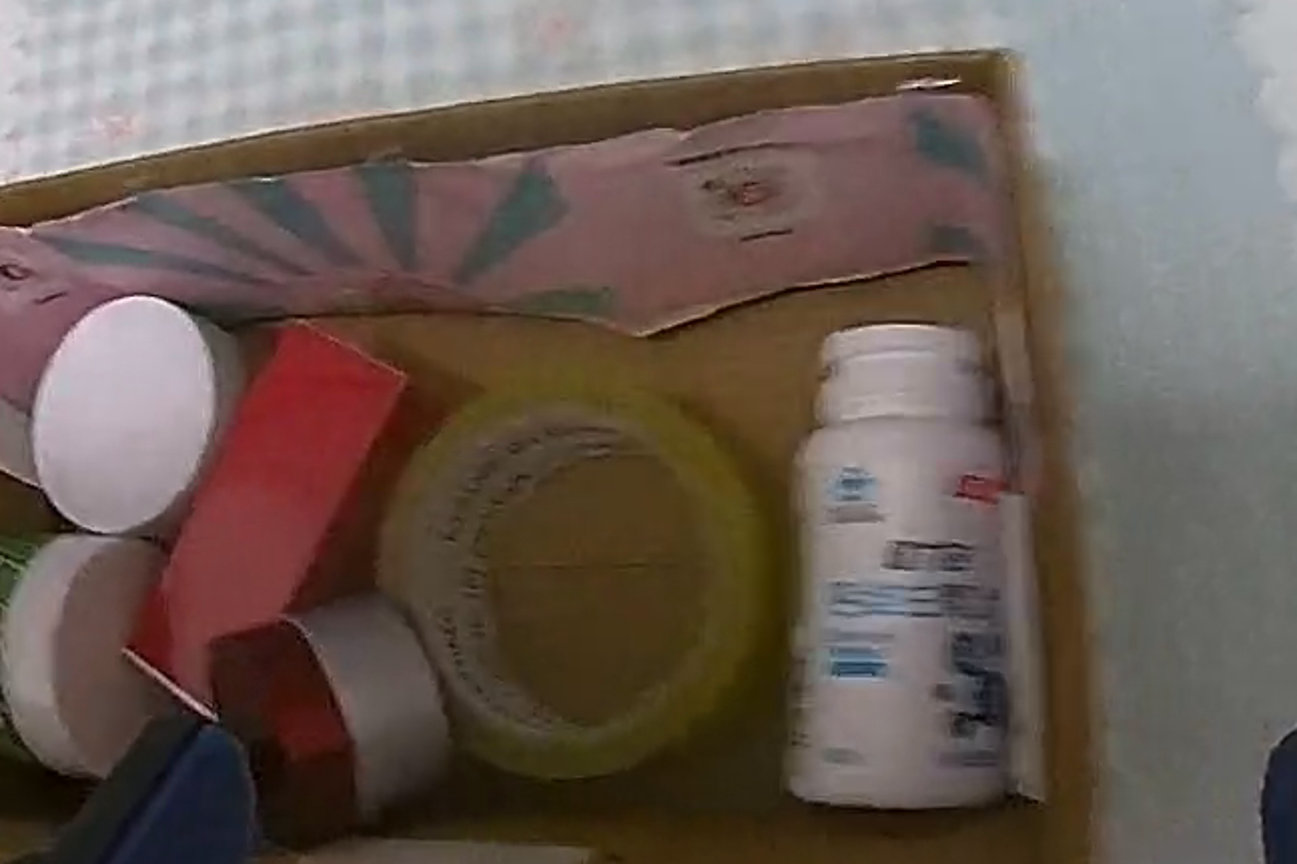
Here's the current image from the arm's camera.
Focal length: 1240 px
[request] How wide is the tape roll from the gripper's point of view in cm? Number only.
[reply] 9.2
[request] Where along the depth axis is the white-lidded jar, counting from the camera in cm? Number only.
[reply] 32.2
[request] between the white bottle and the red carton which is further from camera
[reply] red carton
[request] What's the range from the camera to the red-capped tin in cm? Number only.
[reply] 27.1
